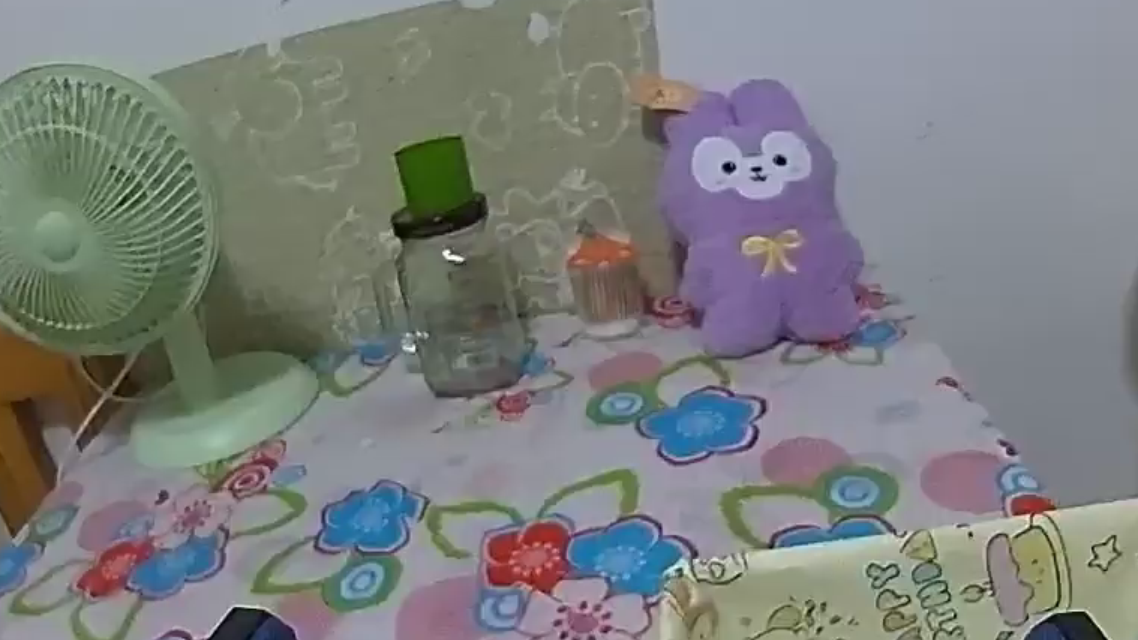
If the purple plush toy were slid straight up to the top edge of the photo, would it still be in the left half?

No

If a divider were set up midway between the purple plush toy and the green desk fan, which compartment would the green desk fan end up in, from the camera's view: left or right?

Left

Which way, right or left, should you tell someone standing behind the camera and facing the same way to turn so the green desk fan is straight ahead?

Left

